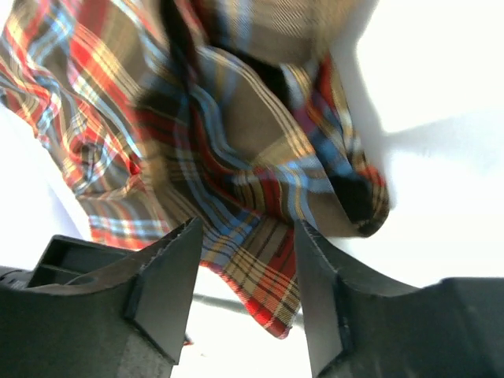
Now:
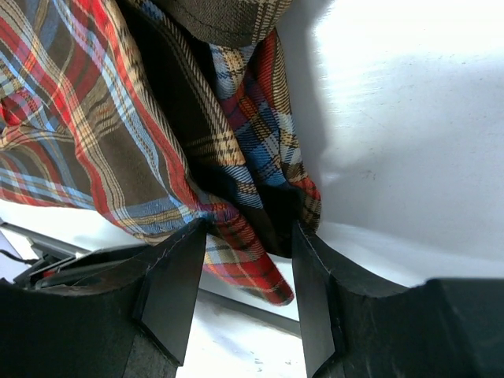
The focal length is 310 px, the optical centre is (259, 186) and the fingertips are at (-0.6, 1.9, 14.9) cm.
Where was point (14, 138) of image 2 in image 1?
[134, 184]
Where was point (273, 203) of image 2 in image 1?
[345, 193]
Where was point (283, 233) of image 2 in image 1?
[358, 221]
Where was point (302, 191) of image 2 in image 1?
[368, 180]
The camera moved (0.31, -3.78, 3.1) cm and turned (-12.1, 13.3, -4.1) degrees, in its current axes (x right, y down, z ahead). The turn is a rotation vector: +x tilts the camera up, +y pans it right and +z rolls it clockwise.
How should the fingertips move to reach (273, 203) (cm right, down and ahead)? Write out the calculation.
In image 1: (345, 193)
Lens distortion: small
Without the rotation = (345, 193) rotated by (12.1, -13.3, 4.1) degrees = (273, 131)
Parallax in y = 131 − 203 = -72 px
Pixels from centre = 131 − 186 = -55 px
Depth = (focal length × move down − pixels from centre × move ahead) / parallax = (310 × (-3.78) − (-55) × 3.1) / (-72) = (-1171.8 − (-170.5)) / (-72) = -1001.3 / (-72) = 13.9 cm
Right of the camera = (x − centre x) × depth / focal length = (273 − 259) × 13.9 / 310 = 0.6 cm
Down from the camera = (y − centre y) × depth / focal length = (203 − 186) × 13.9 / 310 = 0.8 cm
Offset = (right, down, depth) − fingertips = (0.6, 0.8, 13.9) − (-0.6, 1.9, 14.9) = (1.2, -1.1, -1.0) cm
Between the fingers? maybe
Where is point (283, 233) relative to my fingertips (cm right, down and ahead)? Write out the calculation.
In image 1: (358, 221)
Lens distortion: small
Without the rotation = (358, 221) rotated by (12.1, -13.3, 4.1) degrees = (282, 159)
Parallax in y = 159 − 233 = -74 px
Pixels from centre = 159 − 186 = -27 px
Depth = (focal length × move down − pixels from centre × move ahead) / parallax = (310 × (-3.78) − (-27) × 3.1) / (-74) = (-1171.8 − (-83.7)) / (-74) = -1088.1 / (-74) = 14.7 cm
Right of the camera = (x − centre x) × depth / focal length = (283 − 259) × 14.7 / 310 = 1.1 cm
Down from the camera = (y − centre y) × depth / focal length = (233 − 186) × 14.7 / 310 = 2.2 cm
Offset = (right, down, depth) − fingertips = (1.1, 2.2, 14.7) − (-0.6, 1.9, 14.9) = (1.7, 0.3, -0.2) cm
Between the fingers? yes
